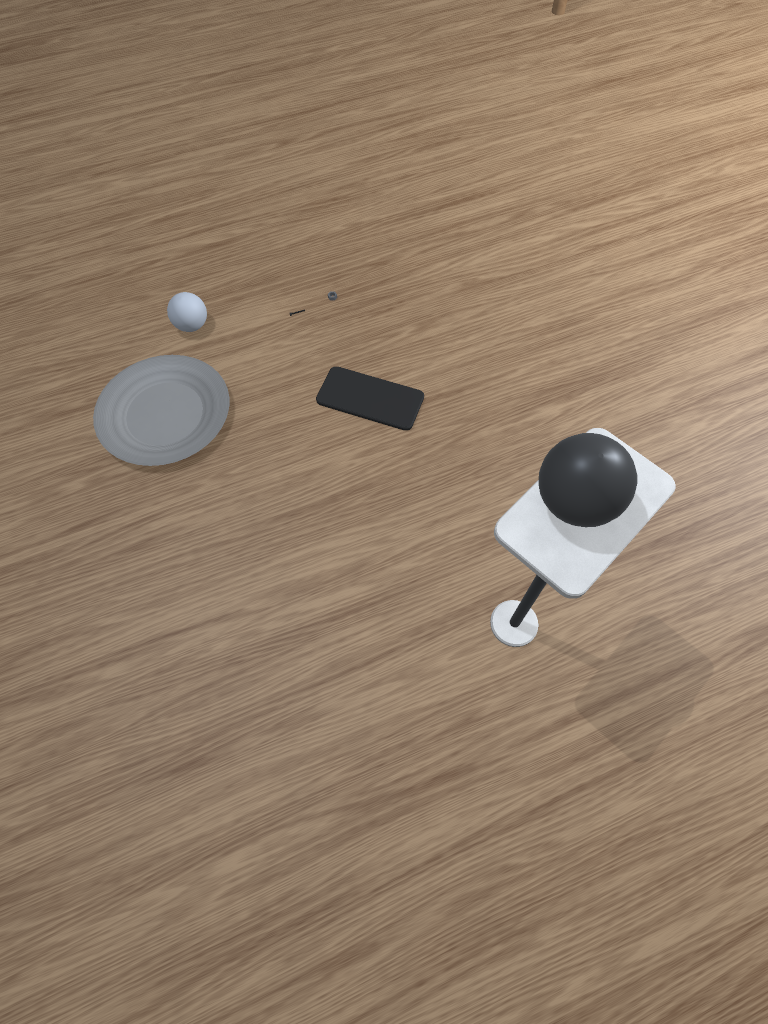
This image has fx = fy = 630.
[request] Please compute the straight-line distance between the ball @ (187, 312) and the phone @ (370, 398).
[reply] 29.7 cm
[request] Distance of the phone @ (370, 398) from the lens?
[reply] 89.5 cm
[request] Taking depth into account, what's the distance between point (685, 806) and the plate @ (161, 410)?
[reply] 81.3 cm
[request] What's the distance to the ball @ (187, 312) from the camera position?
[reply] 91.8 cm
